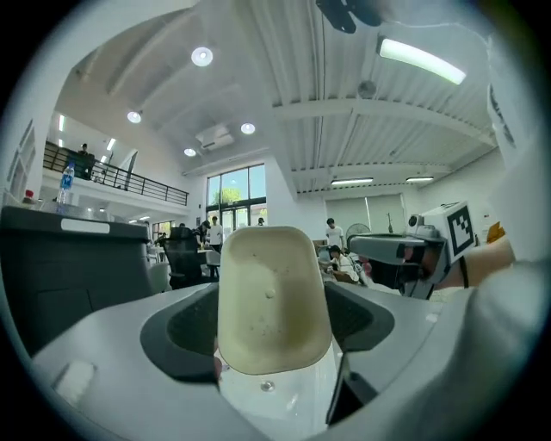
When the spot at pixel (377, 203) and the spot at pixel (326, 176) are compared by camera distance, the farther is the spot at pixel (377, 203).
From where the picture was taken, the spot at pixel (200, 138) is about 14 feet away.
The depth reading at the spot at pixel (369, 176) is 11 feet.
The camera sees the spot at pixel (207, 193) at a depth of 20 feet.
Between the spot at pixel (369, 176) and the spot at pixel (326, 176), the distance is 5 feet.
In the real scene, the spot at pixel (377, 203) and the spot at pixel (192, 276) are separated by 21 feet, point to point.
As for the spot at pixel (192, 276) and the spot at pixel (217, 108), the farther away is the spot at pixel (217, 108).
